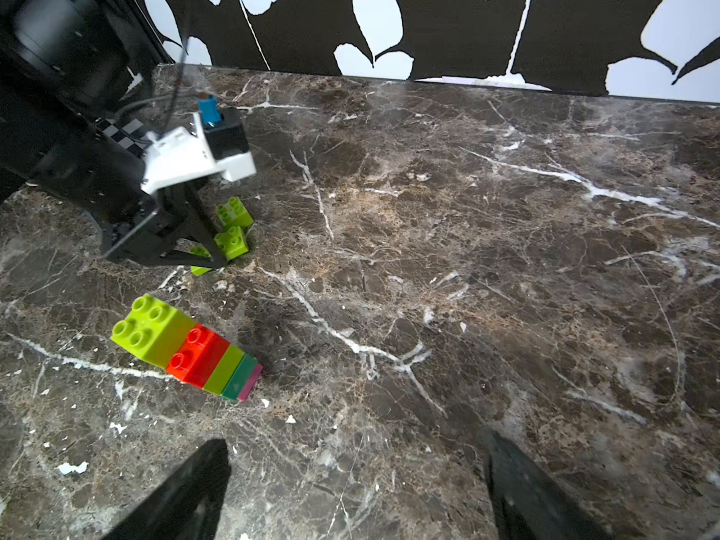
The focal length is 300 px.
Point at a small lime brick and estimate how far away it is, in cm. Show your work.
Pixel: (152, 330)
Opposite edges: (129, 314), (178, 348)
Span in the image = √((178 − 129)² + (348 − 314)²) = 60 px
Actual span ≈ 3.5 cm
Depth = focal length × actual span / span in the image = 300 × 3.5 / 60 = 17.5 cm
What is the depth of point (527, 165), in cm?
33.5
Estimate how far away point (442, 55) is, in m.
0.444
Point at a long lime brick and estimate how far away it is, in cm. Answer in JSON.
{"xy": [233, 355], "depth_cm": 21.9}
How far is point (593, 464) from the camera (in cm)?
20.3
